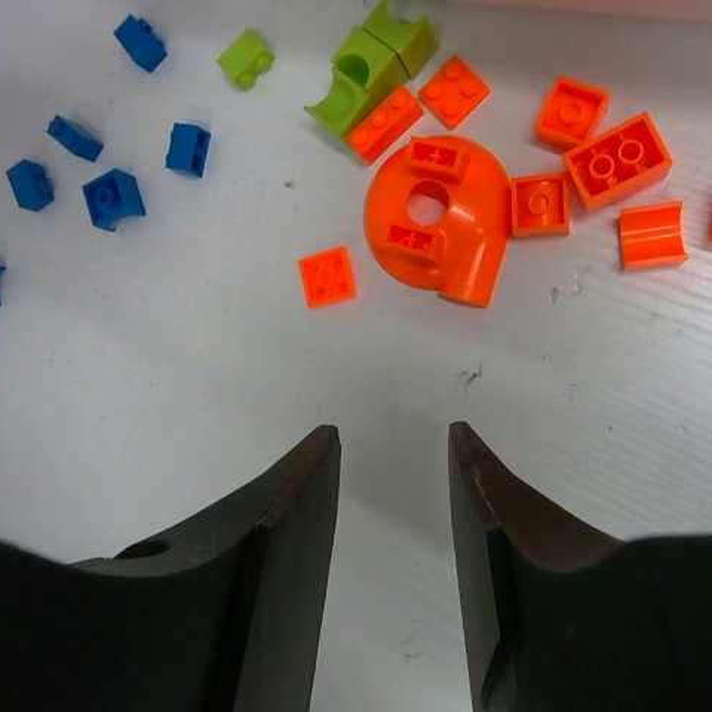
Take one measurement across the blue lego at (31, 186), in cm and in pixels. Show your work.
Physical size ≈ 1.9 cm
Edge pixels: (19, 161), (41, 208)
Size in pixels = √((41 - 19)² + (208 - 161)²) = 52 px
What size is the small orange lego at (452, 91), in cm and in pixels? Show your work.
Physical size ≈ 1.6 cm
Edge pixels: (433, 112), (472, 72)
Size in pixels = √((472 - 433)² + (112 - 72)²) = 56 px
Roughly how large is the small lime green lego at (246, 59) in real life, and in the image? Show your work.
Physical size ≈ 1.6 cm
Edge pixels: (229, 77), (263, 43)
Size in pixels = √((263 - 229)² + (77 - 43)²) = 48 px
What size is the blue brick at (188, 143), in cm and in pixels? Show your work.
Physical size ≈ 1.6 cm
Edge pixels: (183, 171), (193, 124)
Size in pixels = √((193 - 183)² + (171 - 124)²) = 48 px
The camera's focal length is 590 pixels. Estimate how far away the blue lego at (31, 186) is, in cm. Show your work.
Depth = focal length × physical size / size in pixels = 590 × 1.9 / 52 = 21.6 cm
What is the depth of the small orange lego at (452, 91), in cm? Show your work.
Depth = focal length × physical size / size in pixels = 590 × 1.6 / 56 = 16.9 cm
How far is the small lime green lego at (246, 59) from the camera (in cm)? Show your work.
Depth = focal length × physical size / size in pixels = 590 × 1.6 / 48 = 19.7 cm
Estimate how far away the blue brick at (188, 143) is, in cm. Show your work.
Depth = focal length × physical size / size in pixels = 590 × 1.6 / 48 = 19.7 cm
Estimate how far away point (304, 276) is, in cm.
18.7
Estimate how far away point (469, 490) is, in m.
0.097
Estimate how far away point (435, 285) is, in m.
0.177
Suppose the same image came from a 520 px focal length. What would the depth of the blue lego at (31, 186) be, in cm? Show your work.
Depth = focal length × physical size / size in pixels = 520 × 1.9 / 52 = 19.0 cm
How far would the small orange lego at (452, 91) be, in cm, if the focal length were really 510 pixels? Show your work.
Depth = focal length × physical size / size in pixels = 510 × 1.6 / 56 = 14.6 cm
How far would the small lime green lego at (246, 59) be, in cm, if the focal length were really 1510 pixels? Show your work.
Depth = focal length × physical size / size in pixels = 1510 × 1.6 / 48 = 50.3 cm
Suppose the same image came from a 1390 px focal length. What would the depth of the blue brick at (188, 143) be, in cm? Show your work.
Depth = focal length × physical size / size in pixels = 1390 × 1.6 / 48 = 46.3 cm
